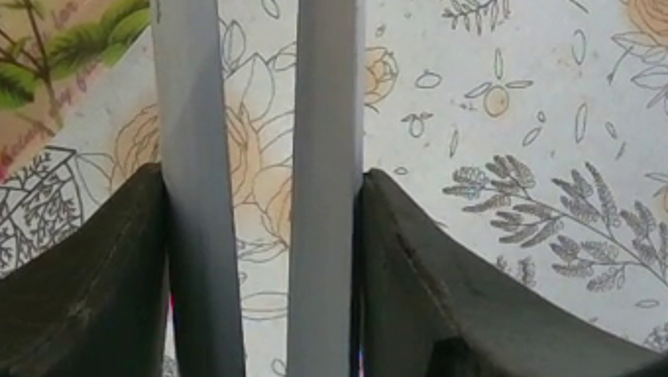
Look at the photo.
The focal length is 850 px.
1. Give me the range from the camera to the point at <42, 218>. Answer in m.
0.207
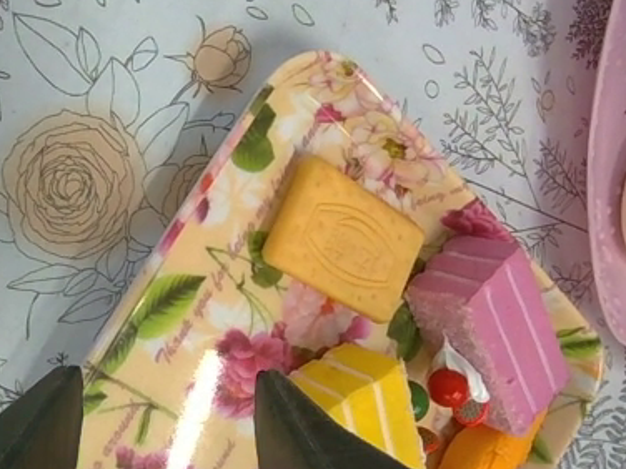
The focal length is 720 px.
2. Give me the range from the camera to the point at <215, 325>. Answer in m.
0.212
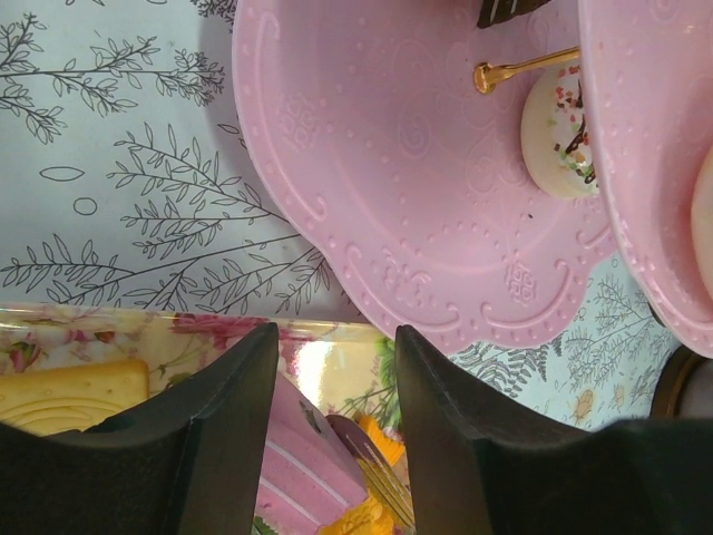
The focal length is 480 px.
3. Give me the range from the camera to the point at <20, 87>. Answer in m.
0.133
